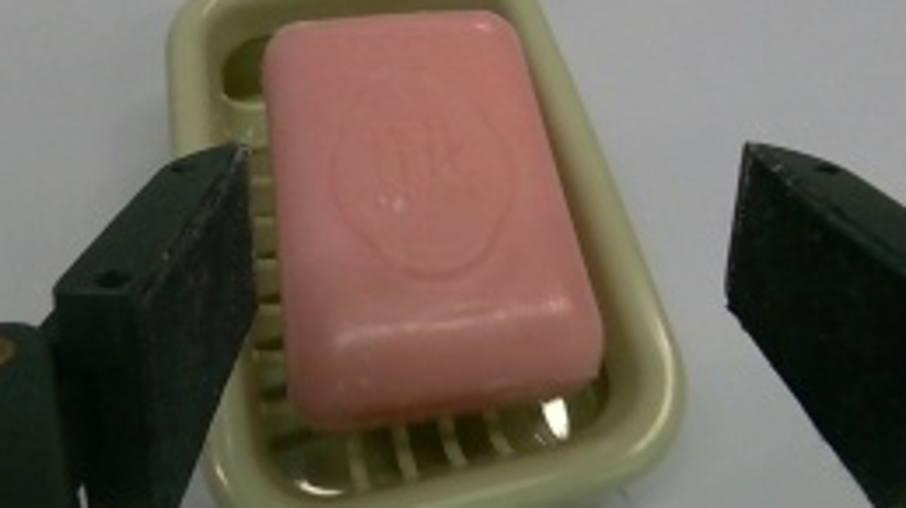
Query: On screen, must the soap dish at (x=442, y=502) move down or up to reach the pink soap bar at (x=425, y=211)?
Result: up
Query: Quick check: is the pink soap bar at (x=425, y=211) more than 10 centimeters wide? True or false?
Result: False.
